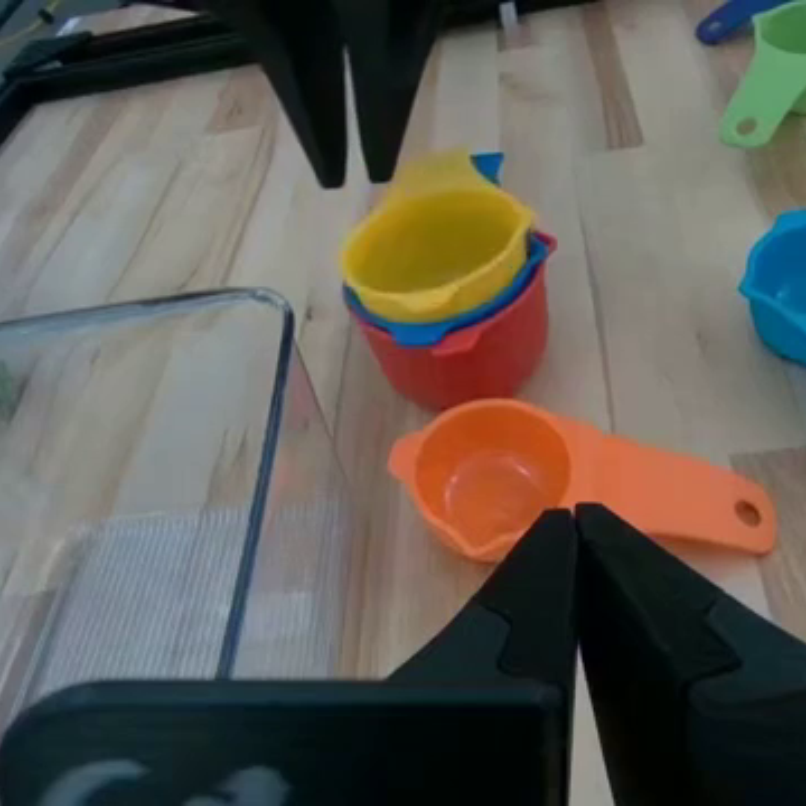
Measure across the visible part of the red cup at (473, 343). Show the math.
True size ≈ 7.0 cm
Edges: (384, 370), (547, 321)
Apparent size = √((547 − 384)² + (370 − 321)²) = 170 px
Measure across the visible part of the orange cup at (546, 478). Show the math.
True size ≈ 11.7 cm
Edges: (402, 483), (731, 472)
Apparent size = √((731 − 402)² + (483 − 472)²) = 329 px
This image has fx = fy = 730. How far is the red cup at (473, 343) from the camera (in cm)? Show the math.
Distance from the camera = focal length × true size ÷ apparent size = 730 × 7.0 ÷ 170 = 30.1 cm
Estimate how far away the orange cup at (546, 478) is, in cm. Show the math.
Distance from the camera = focal length × true size ÷ apparent size = 730 × 11.7 ÷ 329 = 26.0 cm
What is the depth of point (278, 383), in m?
0.196
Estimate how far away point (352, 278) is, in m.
0.279
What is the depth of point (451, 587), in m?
0.262
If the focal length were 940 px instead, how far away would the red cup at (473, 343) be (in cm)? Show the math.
Distance from the camera = focal length × true size ÷ apparent size = 940 × 7.0 ÷ 170 = 38.7 cm
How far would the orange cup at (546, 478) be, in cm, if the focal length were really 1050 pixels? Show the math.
Distance from the camera = focal length × true size ÷ apparent size = 1050 × 11.7 ÷ 329 = 37.3 cm
